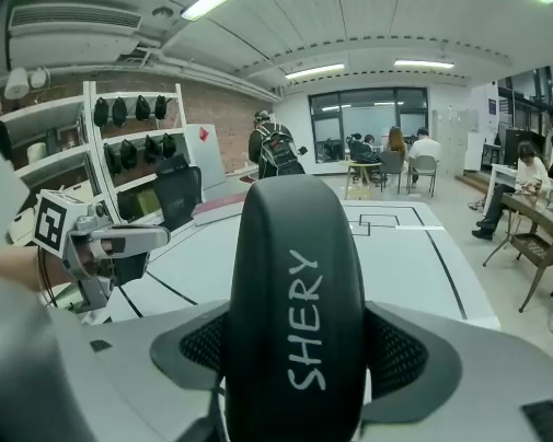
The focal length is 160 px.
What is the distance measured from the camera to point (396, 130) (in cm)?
205.6

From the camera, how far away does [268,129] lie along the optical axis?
172.9 cm

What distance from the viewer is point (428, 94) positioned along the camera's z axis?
254.1 centimetres

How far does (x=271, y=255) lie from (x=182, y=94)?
3.364 metres

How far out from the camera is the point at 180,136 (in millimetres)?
1696

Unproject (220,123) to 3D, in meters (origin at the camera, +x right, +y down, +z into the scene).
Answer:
(-1.155, -1.926, 2.996)

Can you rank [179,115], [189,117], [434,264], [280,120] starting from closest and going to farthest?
[434,264] < [179,115] < [189,117] < [280,120]

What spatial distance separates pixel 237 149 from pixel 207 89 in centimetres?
136.3

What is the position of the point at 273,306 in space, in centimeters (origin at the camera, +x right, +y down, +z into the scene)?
(-0.2, 3.8, 6.9)

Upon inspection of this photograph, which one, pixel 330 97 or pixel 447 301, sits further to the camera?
pixel 330 97

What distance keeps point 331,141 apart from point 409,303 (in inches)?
212.76

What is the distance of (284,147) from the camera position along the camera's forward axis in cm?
170.6

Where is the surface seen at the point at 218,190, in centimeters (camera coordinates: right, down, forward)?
(-82.8, -42.3, 231.7)

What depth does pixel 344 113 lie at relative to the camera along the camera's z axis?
13.468 feet

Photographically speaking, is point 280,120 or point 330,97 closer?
point 330,97

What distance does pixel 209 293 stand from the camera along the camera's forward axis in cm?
26.5

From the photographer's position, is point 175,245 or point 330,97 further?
point 330,97

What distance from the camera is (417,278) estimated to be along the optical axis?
18.3cm

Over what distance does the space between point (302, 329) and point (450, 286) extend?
9.69 inches

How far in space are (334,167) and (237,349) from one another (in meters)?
5.437

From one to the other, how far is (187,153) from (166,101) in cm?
74.4

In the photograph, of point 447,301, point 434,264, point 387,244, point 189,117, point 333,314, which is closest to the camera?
point 333,314

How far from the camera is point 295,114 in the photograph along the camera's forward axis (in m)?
4.624
